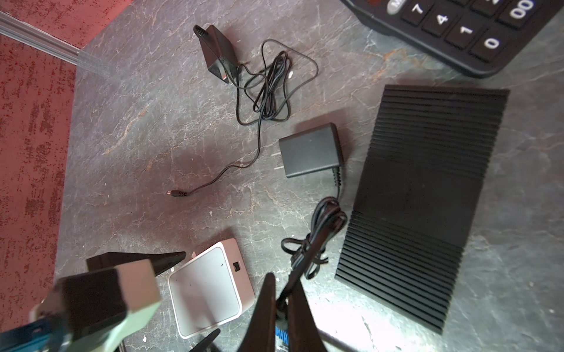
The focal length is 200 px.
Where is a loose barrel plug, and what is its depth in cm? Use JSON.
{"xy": [175, 194], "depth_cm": 28.0}
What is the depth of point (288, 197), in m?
0.20
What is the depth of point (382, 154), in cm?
14.1
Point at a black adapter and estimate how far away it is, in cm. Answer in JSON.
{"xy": [310, 154], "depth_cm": 17.3}
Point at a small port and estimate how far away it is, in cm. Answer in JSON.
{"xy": [236, 266], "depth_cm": 21.3}
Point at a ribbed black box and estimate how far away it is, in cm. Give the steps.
Pixel: (427, 198)
Edges: (386, 306), (447, 87)
Size in pixels = √((447 − 386)² + (306 − 87)²) = 227 px
Physical size ≈ 13.8 cm
Depth = focal length × physical size / size in pixels = 200 × 13.8 / 227 = 12.2 cm
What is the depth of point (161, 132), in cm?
32.4
